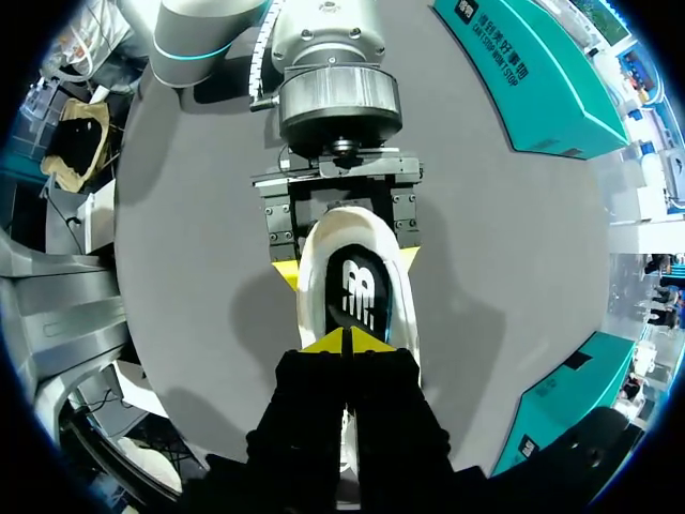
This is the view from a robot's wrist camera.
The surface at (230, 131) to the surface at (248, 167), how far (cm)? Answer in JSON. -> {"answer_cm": 6.2}
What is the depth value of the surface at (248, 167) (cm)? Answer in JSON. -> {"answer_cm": 22.5}
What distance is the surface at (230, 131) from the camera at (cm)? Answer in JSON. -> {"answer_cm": 22.4}
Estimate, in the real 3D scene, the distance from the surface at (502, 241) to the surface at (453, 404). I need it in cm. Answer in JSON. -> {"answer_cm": 22.9}
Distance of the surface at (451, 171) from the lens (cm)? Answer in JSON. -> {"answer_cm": 23.6}
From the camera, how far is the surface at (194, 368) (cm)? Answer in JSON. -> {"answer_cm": 21.7}
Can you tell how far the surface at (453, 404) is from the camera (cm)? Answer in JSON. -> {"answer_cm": 23.3}
